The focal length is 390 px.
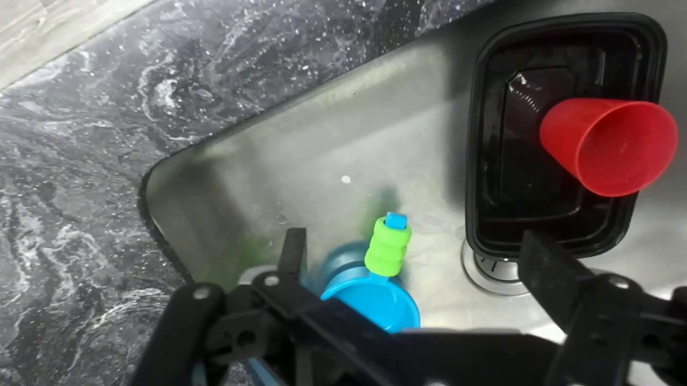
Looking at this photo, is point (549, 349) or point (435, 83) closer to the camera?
point (549, 349)

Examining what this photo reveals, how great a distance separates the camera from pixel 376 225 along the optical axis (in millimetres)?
418

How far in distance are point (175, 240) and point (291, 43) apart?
188mm

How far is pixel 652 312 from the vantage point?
0.111 meters

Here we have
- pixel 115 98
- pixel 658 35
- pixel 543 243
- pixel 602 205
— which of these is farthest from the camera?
pixel 602 205

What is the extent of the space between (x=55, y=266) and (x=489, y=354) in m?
0.341

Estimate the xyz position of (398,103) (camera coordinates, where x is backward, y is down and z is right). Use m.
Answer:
(-0.388, -0.090, 0.054)

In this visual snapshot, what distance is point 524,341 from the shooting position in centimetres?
9.3

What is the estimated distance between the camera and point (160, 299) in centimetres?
32.1

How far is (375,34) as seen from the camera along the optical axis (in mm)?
228

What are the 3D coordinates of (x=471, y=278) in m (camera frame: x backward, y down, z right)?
(-0.464, 0.099, 0.151)

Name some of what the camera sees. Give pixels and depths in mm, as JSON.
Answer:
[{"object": "black tub", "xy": [531, 179], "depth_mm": 410}, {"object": "red cup", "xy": [606, 145], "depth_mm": 355}]

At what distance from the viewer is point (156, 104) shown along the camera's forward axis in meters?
0.253

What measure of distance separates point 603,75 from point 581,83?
0.017 m

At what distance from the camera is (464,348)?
0.090 m

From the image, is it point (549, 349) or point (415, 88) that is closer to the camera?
point (549, 349)

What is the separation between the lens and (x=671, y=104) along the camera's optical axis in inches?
14.84

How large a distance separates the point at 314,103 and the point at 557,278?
11.90 inches
